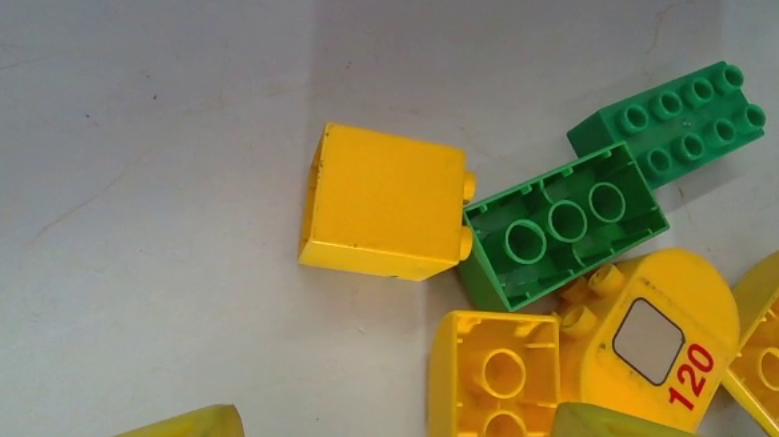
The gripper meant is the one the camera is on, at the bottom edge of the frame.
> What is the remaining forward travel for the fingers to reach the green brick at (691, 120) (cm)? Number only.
11.2
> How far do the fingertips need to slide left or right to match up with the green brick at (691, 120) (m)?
right: 0.103
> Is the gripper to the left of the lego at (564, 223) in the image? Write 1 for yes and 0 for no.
1
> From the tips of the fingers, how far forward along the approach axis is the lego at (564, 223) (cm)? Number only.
7.8
